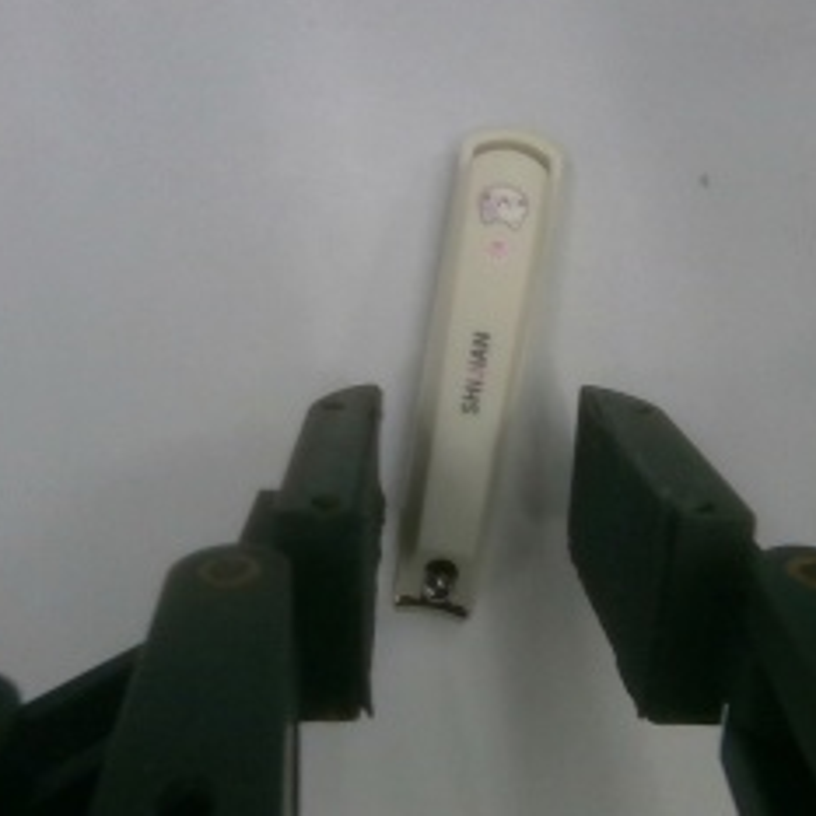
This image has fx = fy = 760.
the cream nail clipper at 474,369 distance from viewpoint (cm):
11
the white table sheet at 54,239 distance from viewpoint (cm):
12
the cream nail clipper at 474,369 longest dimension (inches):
3
